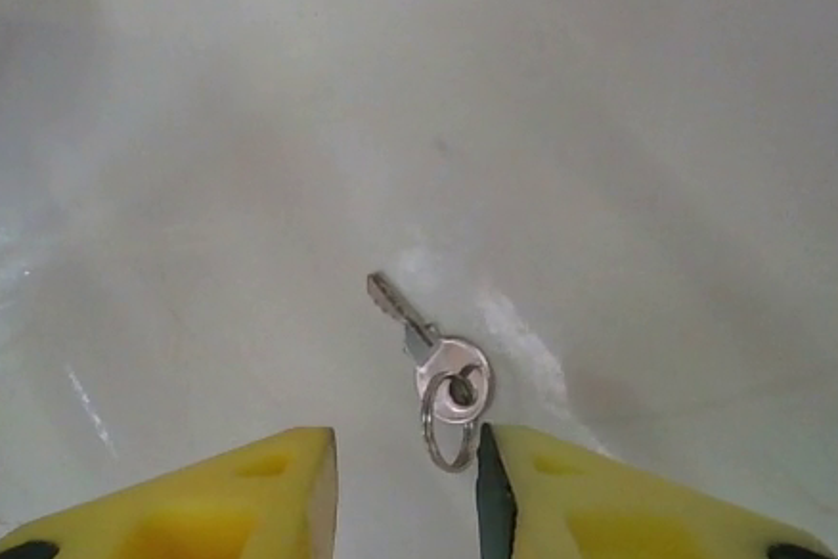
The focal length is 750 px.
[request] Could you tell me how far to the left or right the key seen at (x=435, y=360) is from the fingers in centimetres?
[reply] Around 0.4 cm right.
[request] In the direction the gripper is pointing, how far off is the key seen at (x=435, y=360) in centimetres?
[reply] 3.3 cm ahead.
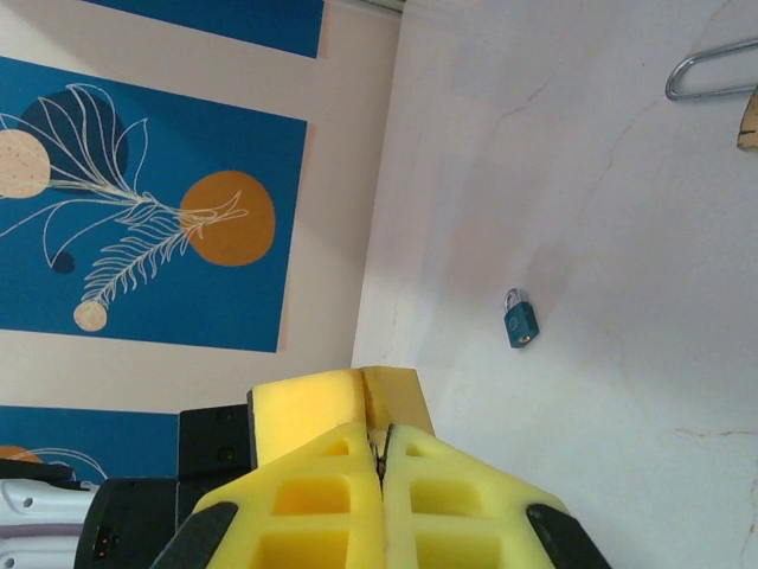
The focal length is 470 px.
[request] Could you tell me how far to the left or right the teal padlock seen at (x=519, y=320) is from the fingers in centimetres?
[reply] Around 9.6 cm right.
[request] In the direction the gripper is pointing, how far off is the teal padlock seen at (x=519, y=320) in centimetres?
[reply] 21.0 cm ahead.
